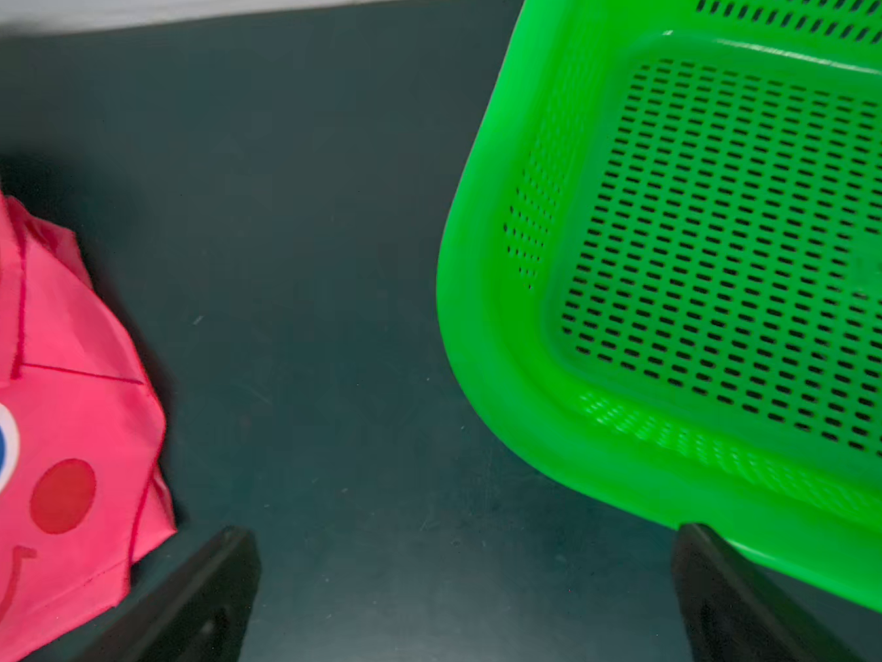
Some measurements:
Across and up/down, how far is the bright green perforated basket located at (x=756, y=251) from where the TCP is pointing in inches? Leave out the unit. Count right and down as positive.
+6.3, -0.3
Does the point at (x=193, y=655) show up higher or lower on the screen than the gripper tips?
lower
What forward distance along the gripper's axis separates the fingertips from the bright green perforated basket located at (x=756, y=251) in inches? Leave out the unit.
6.5
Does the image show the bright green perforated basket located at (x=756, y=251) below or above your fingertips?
above
